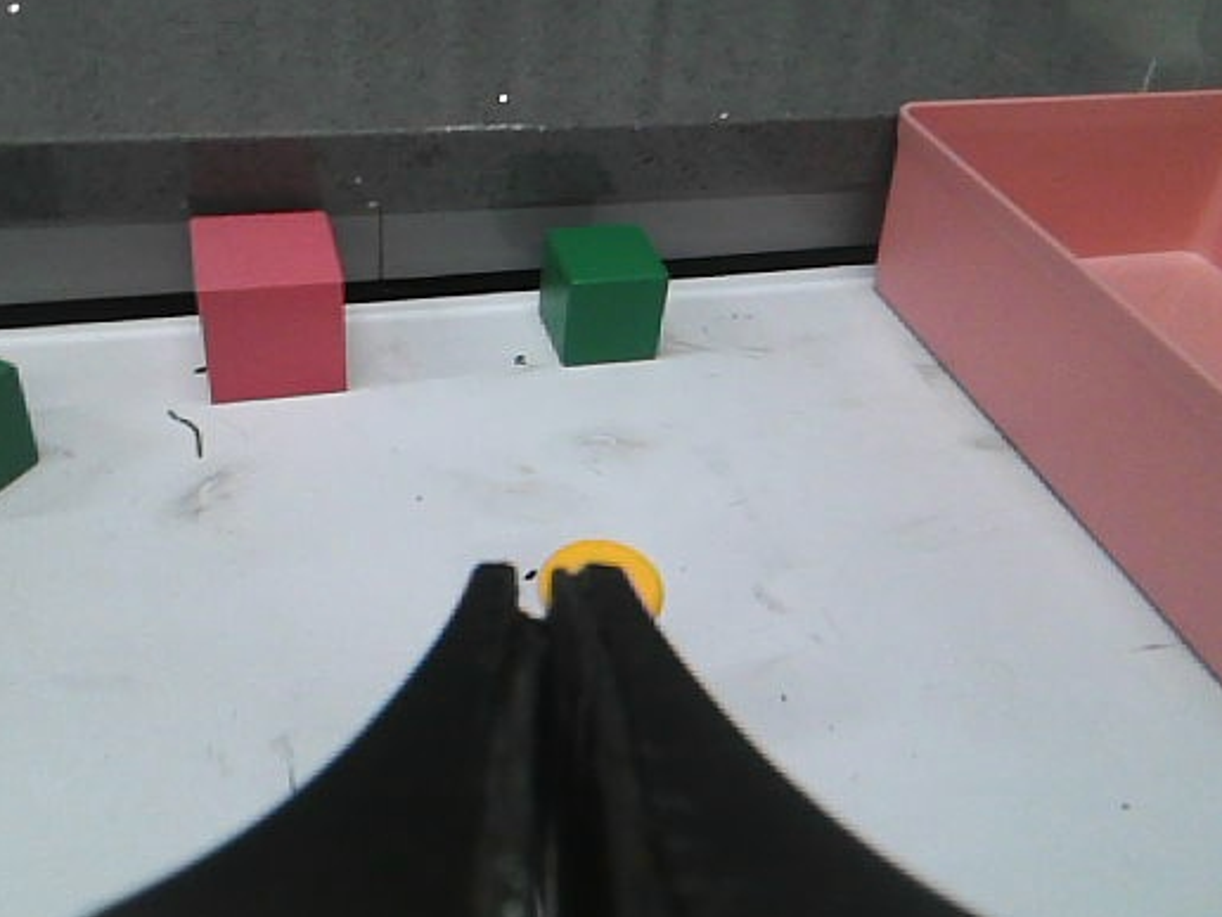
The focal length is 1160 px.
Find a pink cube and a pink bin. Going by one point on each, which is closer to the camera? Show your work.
Pink cube: at (266, 268), depth ≈ 49.0 cm
Pink bin: at (1187, 375), depth ≈ 42.2 cm
Depths: 42.2 < 49.0
Closer to the camera: pink bin
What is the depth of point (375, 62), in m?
0.581
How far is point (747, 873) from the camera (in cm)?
6.6
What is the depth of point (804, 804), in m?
0.076
